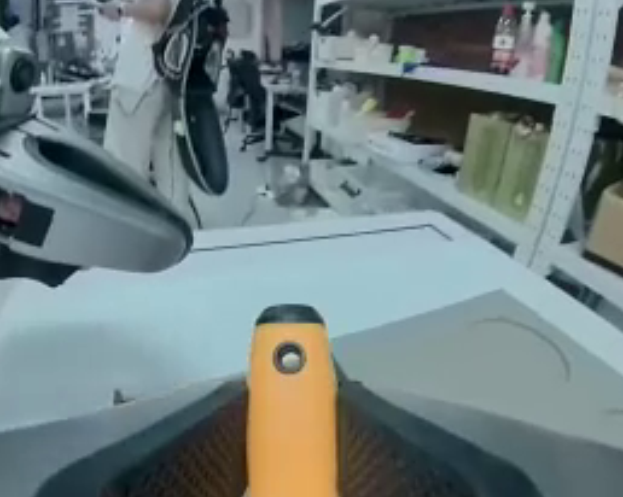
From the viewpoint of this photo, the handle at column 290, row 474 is 4.0 in away.
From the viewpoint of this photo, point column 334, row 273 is 16.2 in away.
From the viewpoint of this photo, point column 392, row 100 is 96.6 in away.
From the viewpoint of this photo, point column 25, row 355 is 9.8 in away.
